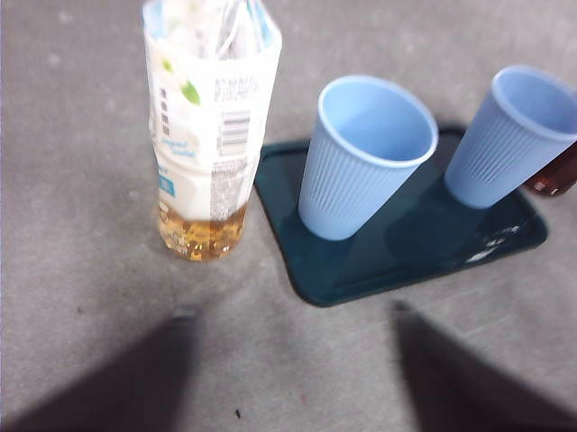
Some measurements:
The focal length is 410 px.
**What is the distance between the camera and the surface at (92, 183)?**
12.7 in

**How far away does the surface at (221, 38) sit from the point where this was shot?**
6.7 in

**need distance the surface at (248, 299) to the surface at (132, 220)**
4.2 in

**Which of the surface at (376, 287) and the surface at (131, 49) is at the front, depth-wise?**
the surface at (376, 287)

